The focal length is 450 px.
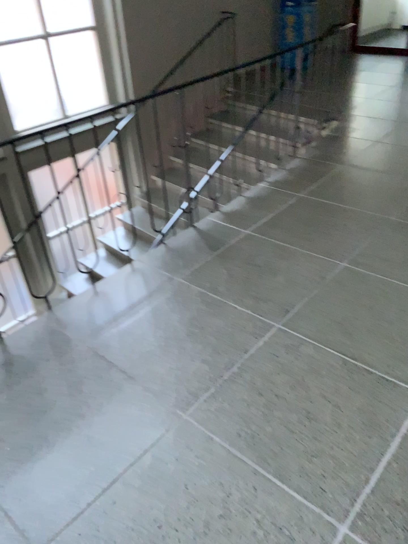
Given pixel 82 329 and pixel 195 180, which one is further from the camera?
pixel 195 180

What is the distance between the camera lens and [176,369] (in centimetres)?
204

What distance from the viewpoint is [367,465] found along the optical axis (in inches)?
62.6

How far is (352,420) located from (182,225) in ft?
5.92

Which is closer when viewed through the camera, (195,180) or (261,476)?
(261,476)

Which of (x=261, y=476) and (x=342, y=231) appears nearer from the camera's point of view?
(x=261, y=476)

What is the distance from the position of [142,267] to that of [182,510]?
152cm

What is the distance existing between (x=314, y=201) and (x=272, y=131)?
692mm

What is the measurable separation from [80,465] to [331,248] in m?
1.87

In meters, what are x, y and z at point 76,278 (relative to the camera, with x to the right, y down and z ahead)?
(-0.74, 0.07, 2.64)

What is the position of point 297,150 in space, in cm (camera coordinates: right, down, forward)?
(84, -103, 405)

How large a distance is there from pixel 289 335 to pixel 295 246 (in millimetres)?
828

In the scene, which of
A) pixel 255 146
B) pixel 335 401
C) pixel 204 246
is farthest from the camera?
pixel 255 146

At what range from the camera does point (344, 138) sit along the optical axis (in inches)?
175

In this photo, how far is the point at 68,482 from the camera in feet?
5.30

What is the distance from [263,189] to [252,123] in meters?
0.52

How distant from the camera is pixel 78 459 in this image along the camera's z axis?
5.55 feet

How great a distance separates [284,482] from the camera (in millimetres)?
1562

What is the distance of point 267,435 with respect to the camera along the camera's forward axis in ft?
5.65

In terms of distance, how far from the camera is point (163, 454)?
5.53 ft

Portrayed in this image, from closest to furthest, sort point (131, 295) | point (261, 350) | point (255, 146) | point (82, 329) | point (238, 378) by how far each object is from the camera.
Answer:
point (238, 378) < point (261, 350) < point (82, 329) < point (131, 295) < point (255, 146)

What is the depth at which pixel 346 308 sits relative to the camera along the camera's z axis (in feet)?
7.58

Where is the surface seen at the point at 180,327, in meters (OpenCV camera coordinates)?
(-0.11, 0.31, 2.29)
